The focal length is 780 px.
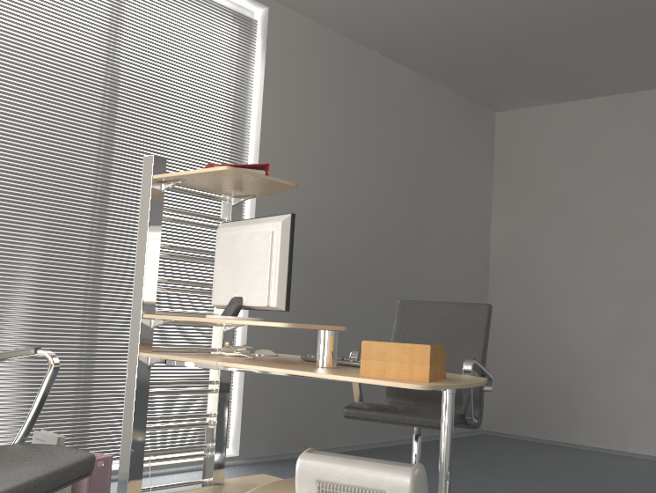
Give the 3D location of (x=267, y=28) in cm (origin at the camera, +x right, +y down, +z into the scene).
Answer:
(-39, -142, 508)

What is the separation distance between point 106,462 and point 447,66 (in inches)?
160

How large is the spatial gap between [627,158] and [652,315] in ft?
4.34

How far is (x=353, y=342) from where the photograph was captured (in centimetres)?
572

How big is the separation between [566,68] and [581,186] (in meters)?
1.16

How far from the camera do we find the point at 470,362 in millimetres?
3420

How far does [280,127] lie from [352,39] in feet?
3.51

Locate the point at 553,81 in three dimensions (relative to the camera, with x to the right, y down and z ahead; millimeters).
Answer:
(1843, -1349, 6493)

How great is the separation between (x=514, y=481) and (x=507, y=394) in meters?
2.22

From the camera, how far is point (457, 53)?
5.95m

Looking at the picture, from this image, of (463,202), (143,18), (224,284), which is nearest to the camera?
(224,284)

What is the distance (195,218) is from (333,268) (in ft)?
4.15

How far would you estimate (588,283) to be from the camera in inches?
264

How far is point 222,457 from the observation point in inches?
140

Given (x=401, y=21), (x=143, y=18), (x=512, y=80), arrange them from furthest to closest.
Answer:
1. (x=512, y=80)
2. (x=401, y=21)
3. (x=143, y=18)

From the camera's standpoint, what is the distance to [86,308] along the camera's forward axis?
13.3 ft

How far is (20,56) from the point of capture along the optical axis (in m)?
3.81

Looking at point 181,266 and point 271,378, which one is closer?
point 181,266

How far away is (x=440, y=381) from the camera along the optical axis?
8.31ft

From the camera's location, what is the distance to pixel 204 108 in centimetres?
474

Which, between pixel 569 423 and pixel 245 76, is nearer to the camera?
pixel 245 76

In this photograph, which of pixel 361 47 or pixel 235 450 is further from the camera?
pixel 361 47

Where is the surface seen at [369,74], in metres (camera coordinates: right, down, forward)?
(0.31, -1.30, 5.94)
